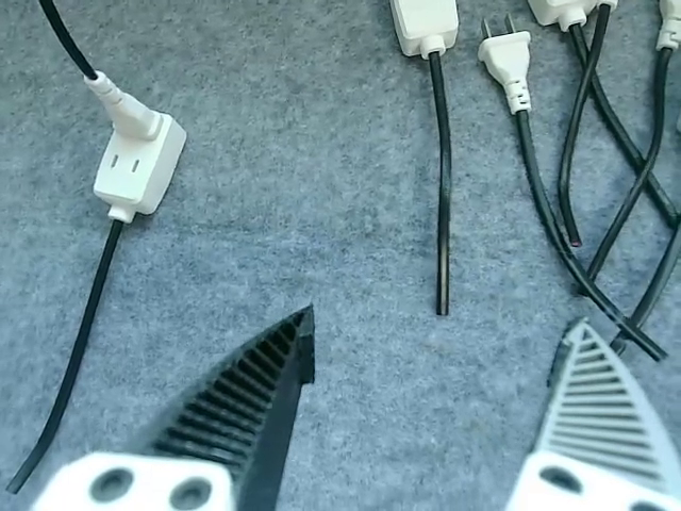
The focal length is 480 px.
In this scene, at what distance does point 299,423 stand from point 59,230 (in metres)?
0.160

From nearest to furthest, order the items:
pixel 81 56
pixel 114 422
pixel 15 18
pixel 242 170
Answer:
1. pixel 81 56
2. pixel 114 422
3. pixel 242 170
4. pixel 15 18

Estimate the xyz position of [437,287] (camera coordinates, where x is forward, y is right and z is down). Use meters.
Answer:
(0.212, 0.043, 0.014)

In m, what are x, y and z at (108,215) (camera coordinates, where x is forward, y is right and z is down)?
(0.250, -0.120, -0.021)

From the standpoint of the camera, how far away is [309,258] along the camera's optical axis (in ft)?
0.748

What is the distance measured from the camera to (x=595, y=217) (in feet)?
0.713

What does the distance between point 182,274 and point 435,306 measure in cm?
12.2

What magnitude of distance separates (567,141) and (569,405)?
0.169 meters

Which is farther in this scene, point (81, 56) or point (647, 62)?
point (647, 62)

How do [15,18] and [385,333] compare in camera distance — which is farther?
[15,18]

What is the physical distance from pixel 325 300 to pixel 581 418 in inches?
5.63

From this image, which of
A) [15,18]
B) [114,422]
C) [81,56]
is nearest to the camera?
[81,56]

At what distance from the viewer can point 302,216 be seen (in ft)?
0.769

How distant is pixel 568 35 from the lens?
0.245 metres

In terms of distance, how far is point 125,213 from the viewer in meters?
0.237

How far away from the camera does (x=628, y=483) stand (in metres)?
0.072

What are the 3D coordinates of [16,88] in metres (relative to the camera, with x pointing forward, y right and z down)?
(0.281, -0.189, -0.098)

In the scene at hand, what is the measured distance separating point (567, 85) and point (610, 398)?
0.630 feet

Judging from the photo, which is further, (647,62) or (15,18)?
(15,18)

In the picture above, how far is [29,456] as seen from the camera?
21.5 cm

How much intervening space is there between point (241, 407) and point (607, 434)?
0.219ft

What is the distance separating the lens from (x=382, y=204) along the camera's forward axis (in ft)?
0.758

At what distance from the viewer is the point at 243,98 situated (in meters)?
0.258
